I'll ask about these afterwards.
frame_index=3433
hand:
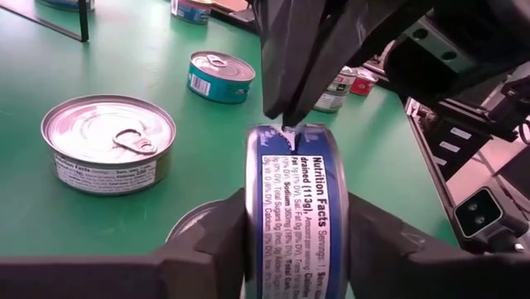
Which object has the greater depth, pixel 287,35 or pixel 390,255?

Pixel 287,35.

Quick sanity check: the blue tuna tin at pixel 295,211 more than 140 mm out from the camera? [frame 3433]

No.

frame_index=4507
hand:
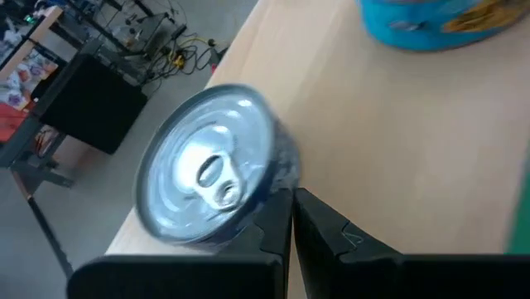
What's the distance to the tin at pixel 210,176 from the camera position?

Approx. 123 mm.

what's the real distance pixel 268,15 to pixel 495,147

Approx. 177 mm.

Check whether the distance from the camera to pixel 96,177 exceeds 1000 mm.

Yes.

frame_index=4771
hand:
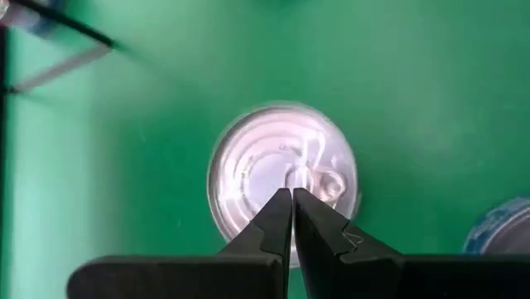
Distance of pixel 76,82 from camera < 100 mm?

No.

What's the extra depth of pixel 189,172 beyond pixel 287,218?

Approx. 130 mm.

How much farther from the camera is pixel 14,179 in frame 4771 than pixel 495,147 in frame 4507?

221 mm.

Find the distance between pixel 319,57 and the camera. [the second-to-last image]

Approx. 165 mm.

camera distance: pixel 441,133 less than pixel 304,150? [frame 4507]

Yes.

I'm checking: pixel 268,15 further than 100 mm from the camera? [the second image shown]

Yes.

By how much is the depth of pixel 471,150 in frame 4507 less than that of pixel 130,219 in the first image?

77 mm.

